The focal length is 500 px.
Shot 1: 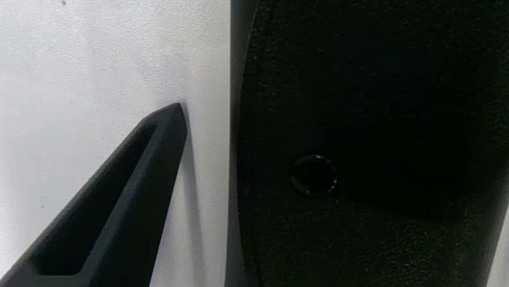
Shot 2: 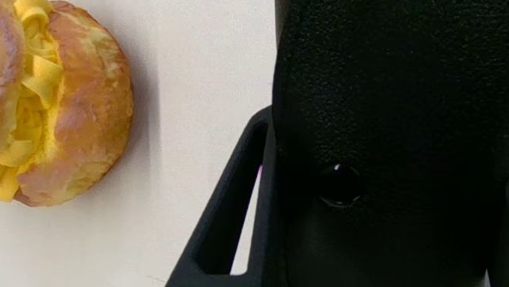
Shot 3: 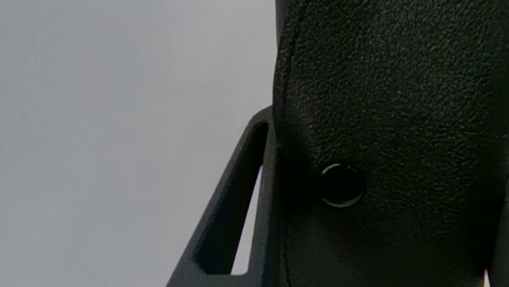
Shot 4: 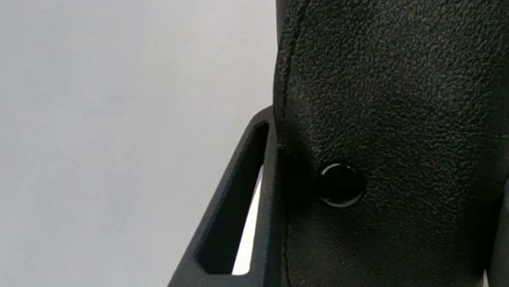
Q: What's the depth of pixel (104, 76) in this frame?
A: I'd say 0.246 metres.
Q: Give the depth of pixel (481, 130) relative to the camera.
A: Estimated at 0.076 metres.
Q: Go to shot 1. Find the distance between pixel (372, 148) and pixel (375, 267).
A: That's roughly 0.030 metres.
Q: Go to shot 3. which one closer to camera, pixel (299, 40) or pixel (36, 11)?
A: That's pixel (299, 40).
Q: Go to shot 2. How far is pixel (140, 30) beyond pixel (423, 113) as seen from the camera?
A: It's 0.117 metres farther away.
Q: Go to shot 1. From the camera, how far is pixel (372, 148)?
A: Depth: 0.098 metres.
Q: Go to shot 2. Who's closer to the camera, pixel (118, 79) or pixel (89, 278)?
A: I'd say pixel (118, 79).
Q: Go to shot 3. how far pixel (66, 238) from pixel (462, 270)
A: Roughly 0.315 metres in a straight line.
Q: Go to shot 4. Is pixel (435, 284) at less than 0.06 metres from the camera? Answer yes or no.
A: No.
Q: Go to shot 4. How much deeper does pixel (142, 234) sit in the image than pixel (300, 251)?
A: by 0.147 metres
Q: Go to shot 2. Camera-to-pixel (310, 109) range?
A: About 0.094 metres.
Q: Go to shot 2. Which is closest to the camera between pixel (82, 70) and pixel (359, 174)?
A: Pretty sure it's pixel (359, 174).
